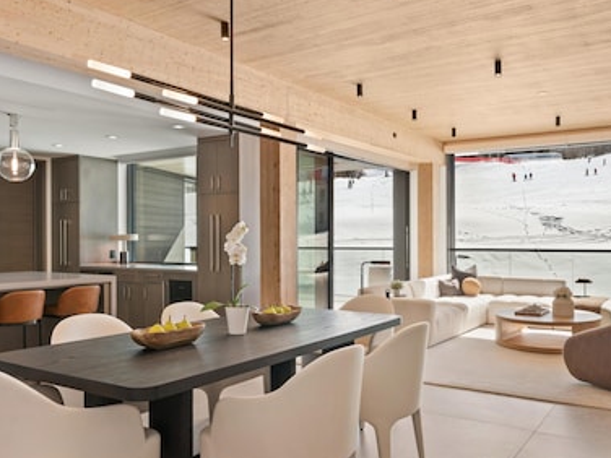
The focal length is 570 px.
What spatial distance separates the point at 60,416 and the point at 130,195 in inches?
290

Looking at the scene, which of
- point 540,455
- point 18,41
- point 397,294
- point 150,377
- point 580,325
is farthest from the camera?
point 397,294

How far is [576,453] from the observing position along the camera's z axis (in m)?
3.06

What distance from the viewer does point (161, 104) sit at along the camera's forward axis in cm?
302

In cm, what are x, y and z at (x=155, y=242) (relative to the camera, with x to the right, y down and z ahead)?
(-222, 21, 877)

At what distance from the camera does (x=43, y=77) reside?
4.71m

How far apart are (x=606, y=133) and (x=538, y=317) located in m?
3.46

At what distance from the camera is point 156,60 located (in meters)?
4.55

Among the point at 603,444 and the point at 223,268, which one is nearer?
the point at 603,444

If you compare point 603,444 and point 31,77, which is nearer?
point 603,444

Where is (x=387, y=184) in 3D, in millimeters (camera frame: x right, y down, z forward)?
(1392, -746, 9456)

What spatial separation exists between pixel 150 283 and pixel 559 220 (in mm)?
6089

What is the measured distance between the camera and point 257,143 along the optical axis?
248 inches

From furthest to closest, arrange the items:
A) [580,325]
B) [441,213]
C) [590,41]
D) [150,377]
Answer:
1. [441,213]
2. [580,325]
3. [590,41]
4. [150,377]

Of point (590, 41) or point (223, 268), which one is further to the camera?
point (223, 268)

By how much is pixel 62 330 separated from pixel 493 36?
3694mm

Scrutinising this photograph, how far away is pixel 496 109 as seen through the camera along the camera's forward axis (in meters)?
6.87

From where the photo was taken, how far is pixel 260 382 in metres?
3.47

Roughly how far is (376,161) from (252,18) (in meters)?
4.61

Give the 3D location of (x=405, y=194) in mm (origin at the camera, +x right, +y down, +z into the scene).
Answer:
(1686, -582, 9399)

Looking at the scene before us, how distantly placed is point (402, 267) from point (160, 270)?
13.4 ft

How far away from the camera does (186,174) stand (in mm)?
8614

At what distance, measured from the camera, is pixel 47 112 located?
19.8 feet
